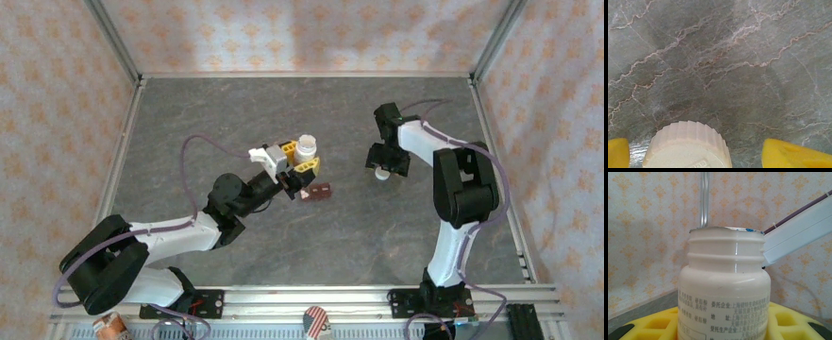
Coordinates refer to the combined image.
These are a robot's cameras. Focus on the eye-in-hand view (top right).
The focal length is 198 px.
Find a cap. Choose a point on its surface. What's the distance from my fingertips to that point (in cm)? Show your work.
Where the fingertips would meet: pixel (696, 148), depth ≈ 9.3 cm
Cap: pixel (687, 161), depth ≈ 8.4 cm
Forward = object depth - fingertip depth = 8.4 - 9.3 = -0.9 cm
Right of the fingertips ≈ -0.4 cm
Down from the fingertips ≈ 0.2 cm
Total distance = √(forward² + right² + down²) = √((-0.9)² + (-0.4)² + 0.2²) = 1.0 cm
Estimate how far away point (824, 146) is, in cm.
9.9
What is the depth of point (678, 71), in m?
0.089
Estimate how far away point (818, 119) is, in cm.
9.5
